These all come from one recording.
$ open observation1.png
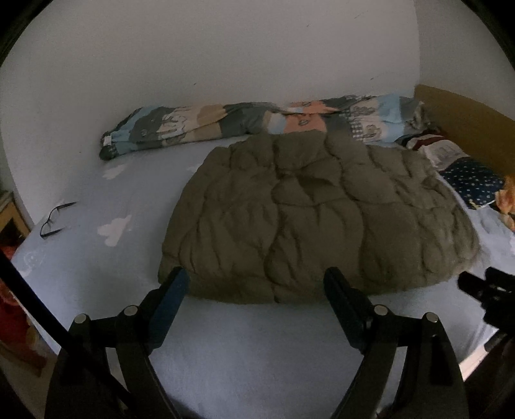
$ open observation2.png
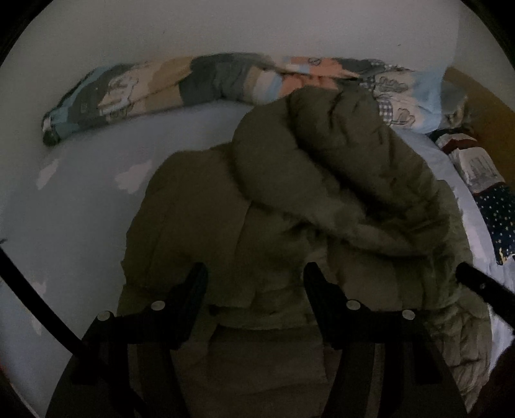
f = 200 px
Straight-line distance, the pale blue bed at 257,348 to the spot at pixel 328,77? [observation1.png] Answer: 53.7 inches
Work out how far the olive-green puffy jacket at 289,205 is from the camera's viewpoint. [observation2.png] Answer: 5.9 inches
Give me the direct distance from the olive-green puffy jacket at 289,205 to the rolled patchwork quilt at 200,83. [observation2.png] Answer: 19.1 inches
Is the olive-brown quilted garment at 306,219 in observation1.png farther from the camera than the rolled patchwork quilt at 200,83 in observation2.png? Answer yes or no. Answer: No
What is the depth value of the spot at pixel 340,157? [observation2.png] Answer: 6.5 inches
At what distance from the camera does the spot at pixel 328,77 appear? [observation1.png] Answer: 38.3 inches
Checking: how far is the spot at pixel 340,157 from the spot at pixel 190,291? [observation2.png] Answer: 6.4 inches
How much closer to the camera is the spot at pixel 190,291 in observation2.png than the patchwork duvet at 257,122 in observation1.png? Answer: 26.5 inches
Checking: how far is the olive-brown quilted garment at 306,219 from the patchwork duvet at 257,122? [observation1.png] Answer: 26.4 inches
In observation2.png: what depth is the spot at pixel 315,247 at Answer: 5.8 inches
